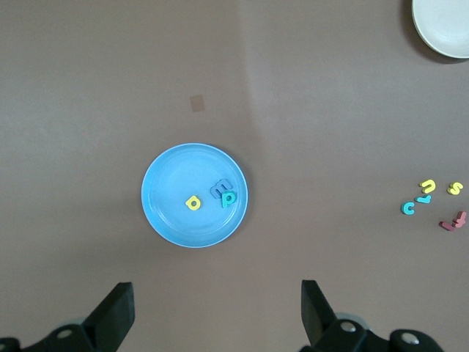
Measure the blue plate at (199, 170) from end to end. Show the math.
True span ≈ 19.6 cm
Edge pixels: (141, 195), (247, 195)
Apparent span = 247 - 141 = 106 px
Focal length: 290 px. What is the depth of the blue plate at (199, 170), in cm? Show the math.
Depth = focal length × true span / apparent span = 290 × 19.6 / 106 = 53.6 cm
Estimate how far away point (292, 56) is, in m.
0.521
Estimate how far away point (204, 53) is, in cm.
51.9
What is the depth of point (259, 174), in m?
0.549
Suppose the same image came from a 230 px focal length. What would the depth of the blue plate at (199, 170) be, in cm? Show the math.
Depth = focal length × true span / apparent span = 230 × 19.6 / 106 = 42.5 cm
